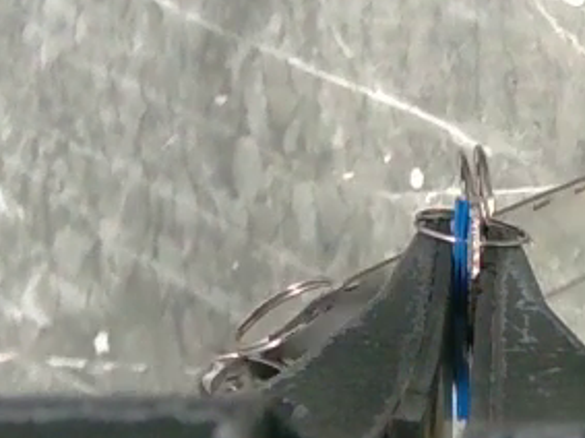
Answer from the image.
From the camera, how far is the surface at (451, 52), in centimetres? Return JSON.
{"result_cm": 38.1}
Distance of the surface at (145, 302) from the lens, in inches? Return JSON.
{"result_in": 15.4}
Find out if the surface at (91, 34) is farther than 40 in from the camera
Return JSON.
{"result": false}
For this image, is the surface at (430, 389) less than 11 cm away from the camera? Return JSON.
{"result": true}
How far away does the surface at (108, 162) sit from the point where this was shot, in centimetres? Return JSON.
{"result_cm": 41.3}
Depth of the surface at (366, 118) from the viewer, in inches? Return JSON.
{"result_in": 15.1}
